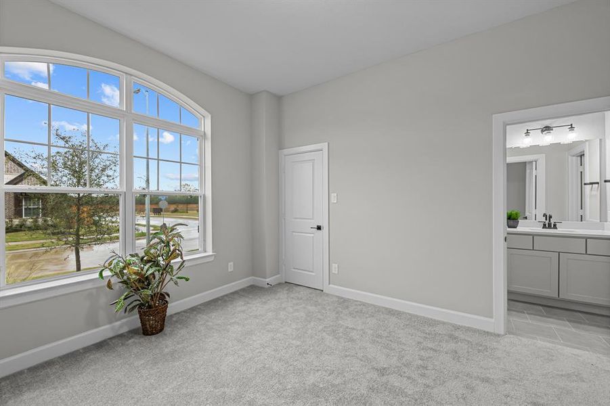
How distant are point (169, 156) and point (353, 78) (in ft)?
8.10

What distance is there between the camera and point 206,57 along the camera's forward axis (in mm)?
3102

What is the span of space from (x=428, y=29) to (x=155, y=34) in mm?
2649

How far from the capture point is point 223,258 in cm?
369

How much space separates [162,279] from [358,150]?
2621mm

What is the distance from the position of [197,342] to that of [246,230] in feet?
6.13

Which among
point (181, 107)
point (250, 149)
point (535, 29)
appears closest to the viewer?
point (535, 29)

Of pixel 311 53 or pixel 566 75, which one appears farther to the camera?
pixel 311 53

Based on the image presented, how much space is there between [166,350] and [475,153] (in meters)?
3.37

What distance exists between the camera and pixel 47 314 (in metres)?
2.17

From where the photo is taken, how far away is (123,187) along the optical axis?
273 centimetres

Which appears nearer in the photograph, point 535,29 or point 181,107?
point 535,29

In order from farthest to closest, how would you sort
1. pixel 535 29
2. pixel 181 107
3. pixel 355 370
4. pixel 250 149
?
pixel 250 149, pixel 181 107, pixel 535 29, pixel 355 370

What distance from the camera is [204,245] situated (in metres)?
3.56

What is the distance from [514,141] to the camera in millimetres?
3953

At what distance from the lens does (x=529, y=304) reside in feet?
10.9

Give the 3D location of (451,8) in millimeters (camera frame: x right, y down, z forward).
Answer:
(1250, -1664, 2322)

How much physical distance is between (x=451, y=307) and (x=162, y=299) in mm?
2916

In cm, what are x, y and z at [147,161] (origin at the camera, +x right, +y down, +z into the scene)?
(-172, -46, 297)

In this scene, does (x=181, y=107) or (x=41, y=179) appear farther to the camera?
(x=181, y=107)

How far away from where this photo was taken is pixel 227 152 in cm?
378

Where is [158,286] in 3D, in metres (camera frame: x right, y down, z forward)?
(-1.38, 0.79, 2.57)

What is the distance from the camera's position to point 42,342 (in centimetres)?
215
